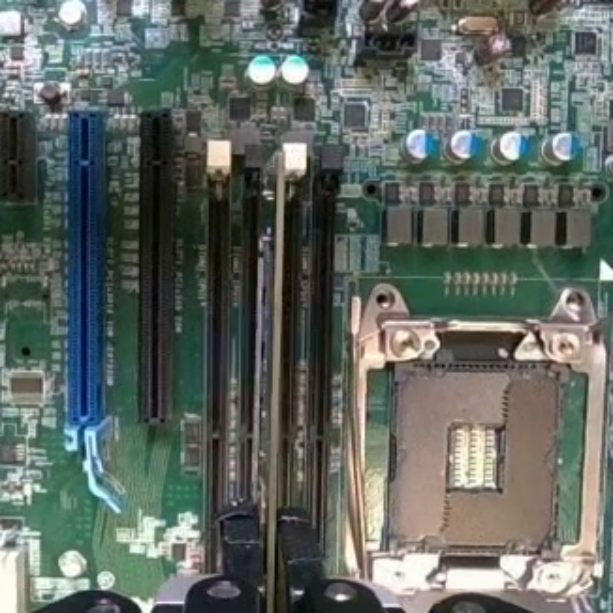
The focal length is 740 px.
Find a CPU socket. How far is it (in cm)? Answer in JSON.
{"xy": [476, 452], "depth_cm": 21.9}
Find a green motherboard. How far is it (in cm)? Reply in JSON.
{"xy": [21, 471], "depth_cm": 22.4}
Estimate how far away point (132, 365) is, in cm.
22.2
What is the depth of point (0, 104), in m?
0.218
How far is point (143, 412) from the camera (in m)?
0.214
